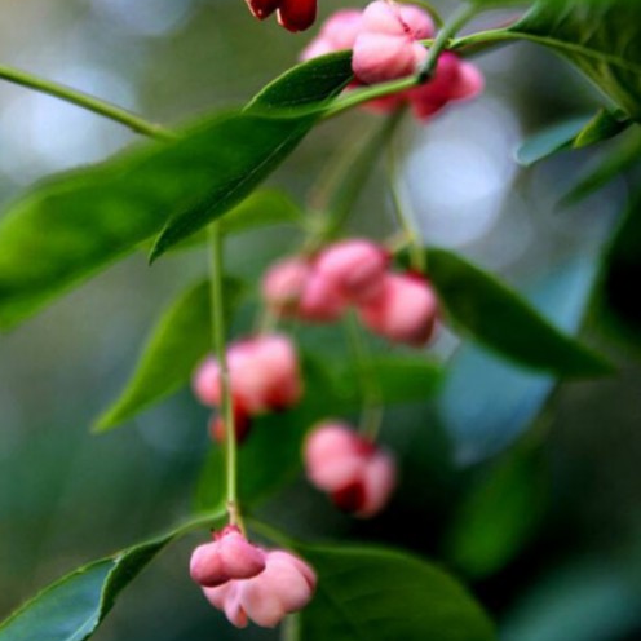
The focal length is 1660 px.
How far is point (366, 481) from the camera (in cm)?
23.3
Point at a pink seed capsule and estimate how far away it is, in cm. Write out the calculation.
Location: (266, 592)
Edges: (217, 609), (314, 573)
Size in the image = sqrt((314 - 217)^2 + (609 - 573)^2) = 103 px
Real size ≈ 1.1 cm
Depth = focal length * real size / size in the image = 1660 * 1.1 / 103 = 17.7 cm
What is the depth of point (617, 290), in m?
0.244
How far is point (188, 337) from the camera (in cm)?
21.4
